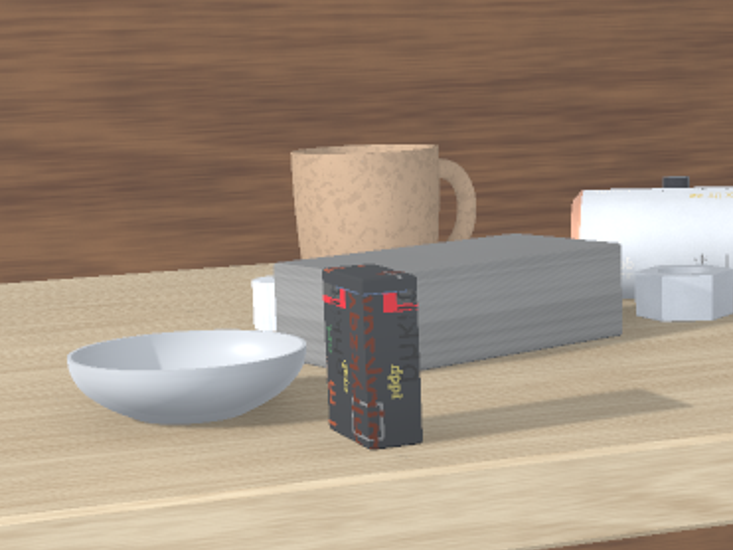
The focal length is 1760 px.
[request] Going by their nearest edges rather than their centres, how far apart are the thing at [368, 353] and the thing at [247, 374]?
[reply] 0.9 in
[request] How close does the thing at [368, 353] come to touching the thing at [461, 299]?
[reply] 3.2 in
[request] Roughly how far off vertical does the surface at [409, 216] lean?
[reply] 3°
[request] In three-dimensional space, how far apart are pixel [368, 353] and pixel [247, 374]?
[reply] 2.3 in
